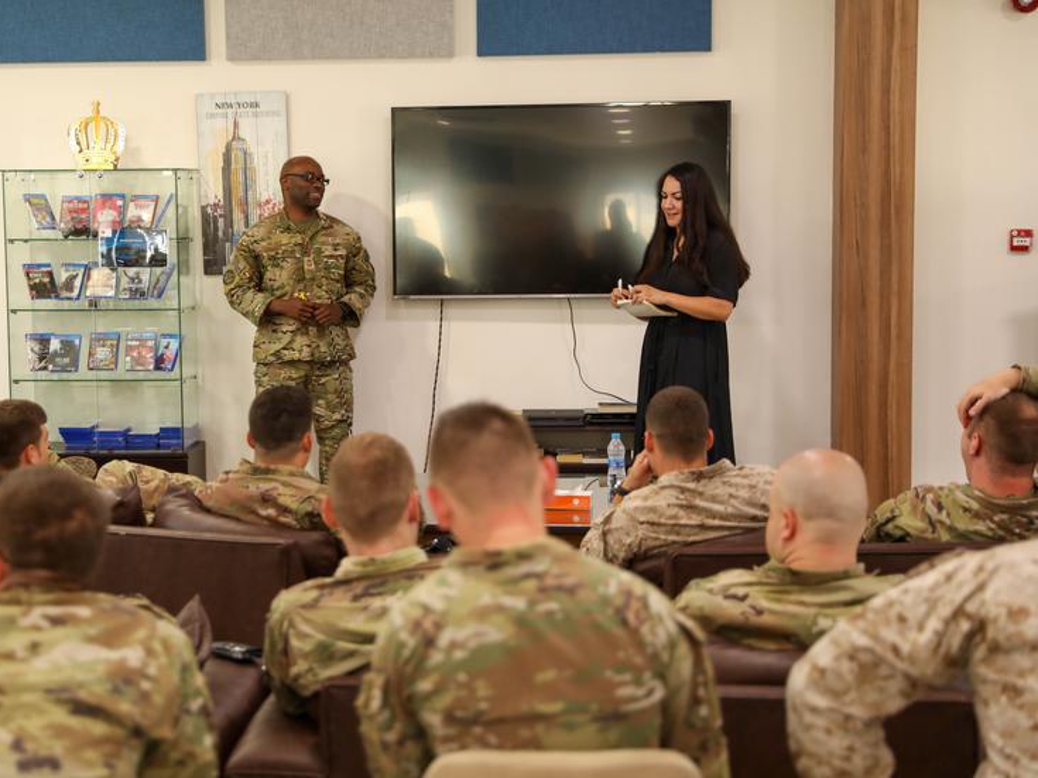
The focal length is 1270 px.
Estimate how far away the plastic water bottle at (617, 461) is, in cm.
519.9
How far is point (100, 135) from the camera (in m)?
6.09
